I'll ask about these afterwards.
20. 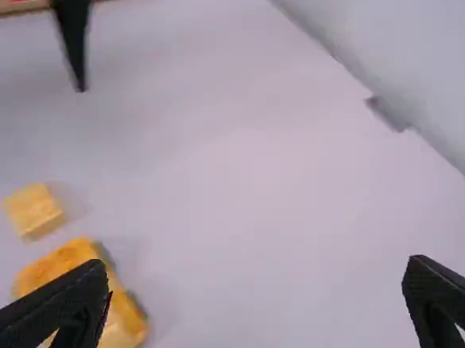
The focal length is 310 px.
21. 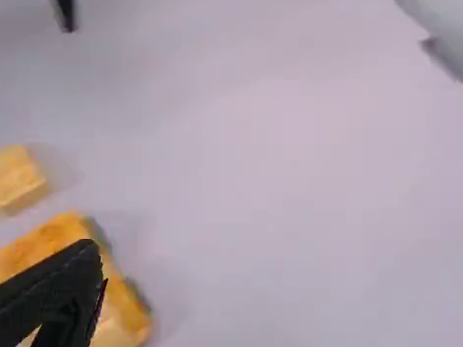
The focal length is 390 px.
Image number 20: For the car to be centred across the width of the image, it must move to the right.
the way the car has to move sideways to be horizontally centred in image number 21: right.
